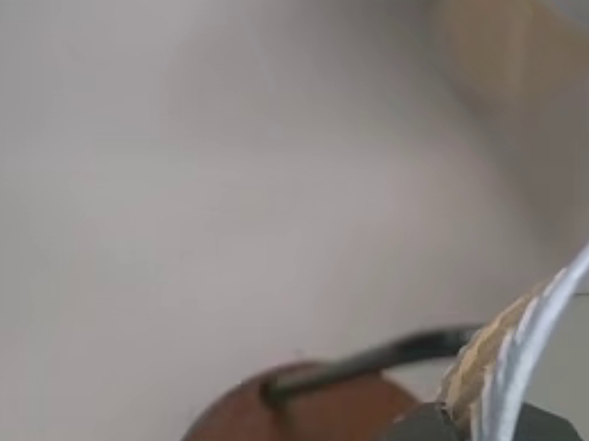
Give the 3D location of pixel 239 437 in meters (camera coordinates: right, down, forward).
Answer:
(-0.017, 0.068, 0.278)

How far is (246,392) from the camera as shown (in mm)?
283

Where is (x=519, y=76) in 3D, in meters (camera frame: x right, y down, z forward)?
(0.080, -0.050, 0.319)

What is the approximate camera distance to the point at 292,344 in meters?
0.297

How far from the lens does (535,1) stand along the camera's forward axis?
28.1 cm

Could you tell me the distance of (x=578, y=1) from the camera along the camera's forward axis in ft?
0.916

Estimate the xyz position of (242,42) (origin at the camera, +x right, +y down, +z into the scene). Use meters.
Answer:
(-0.017, -0.061, 0.325)

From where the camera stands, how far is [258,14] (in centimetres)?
33.0

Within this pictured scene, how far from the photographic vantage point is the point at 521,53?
30.4 cm

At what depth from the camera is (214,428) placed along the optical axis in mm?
276

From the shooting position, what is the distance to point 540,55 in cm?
30.3

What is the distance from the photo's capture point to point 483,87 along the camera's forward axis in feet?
1.114
